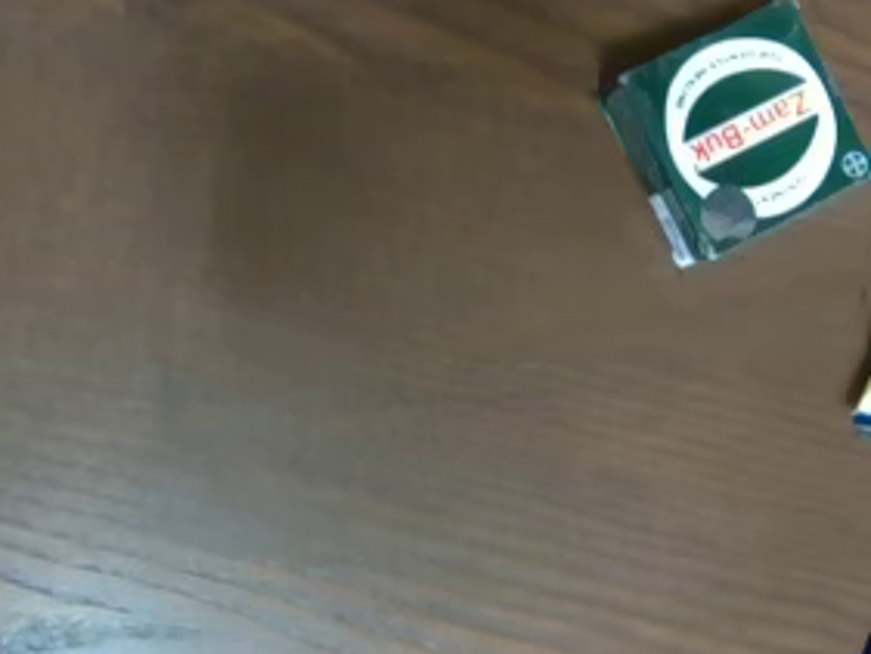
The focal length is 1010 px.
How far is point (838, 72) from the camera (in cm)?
33.5
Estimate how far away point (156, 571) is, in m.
0.301
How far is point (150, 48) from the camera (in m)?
0.310
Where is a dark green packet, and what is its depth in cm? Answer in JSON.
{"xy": [739, 137], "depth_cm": 30.2}
